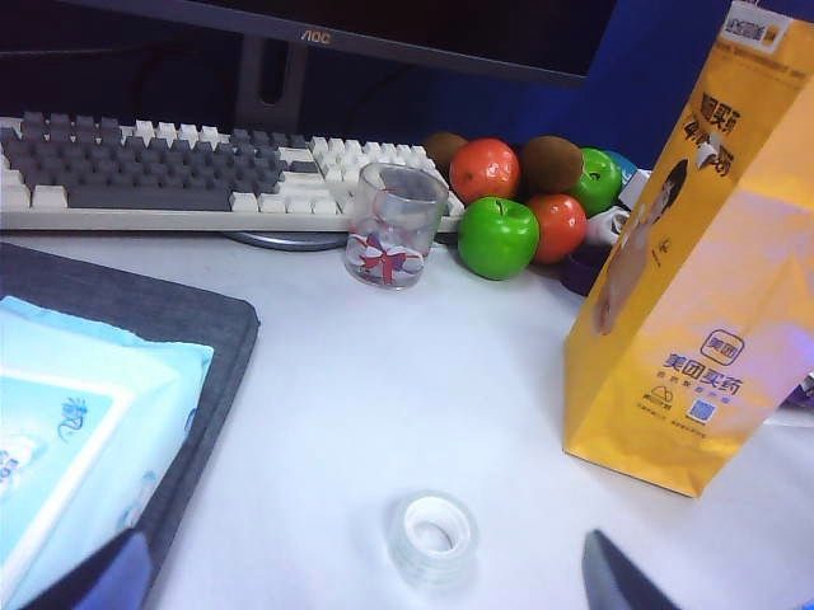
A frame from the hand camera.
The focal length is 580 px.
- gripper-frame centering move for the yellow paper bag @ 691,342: right 0.166 m / down 0.102 m
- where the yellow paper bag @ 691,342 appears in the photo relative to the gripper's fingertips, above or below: above
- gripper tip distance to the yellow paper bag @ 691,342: 0.296 m
